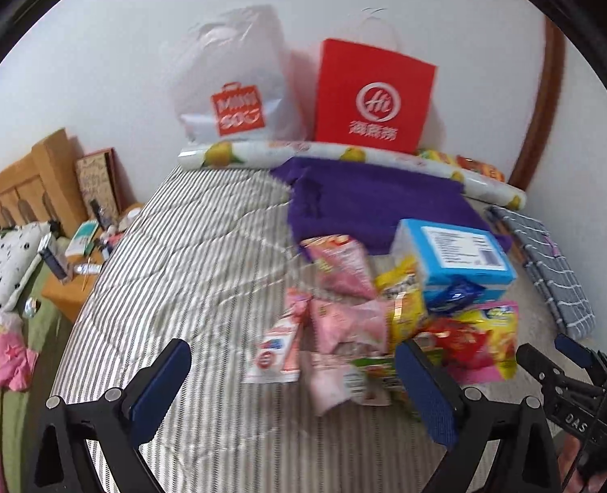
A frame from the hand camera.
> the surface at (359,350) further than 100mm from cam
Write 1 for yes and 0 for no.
1
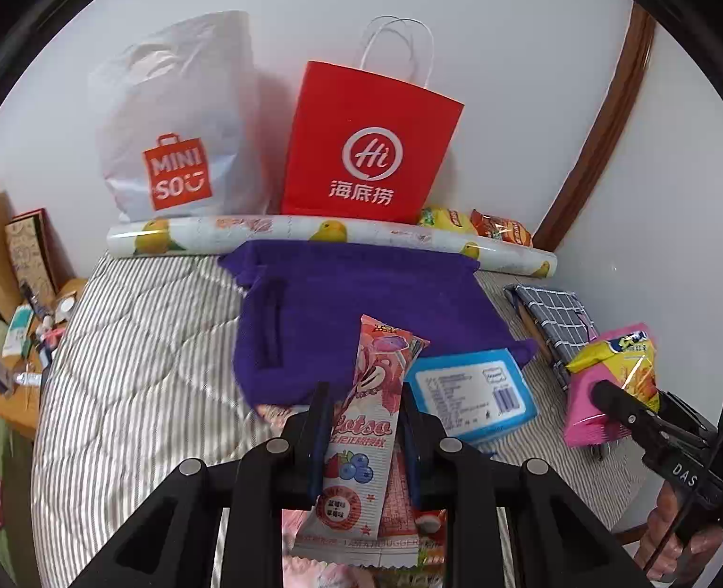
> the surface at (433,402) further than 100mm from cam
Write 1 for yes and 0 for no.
1
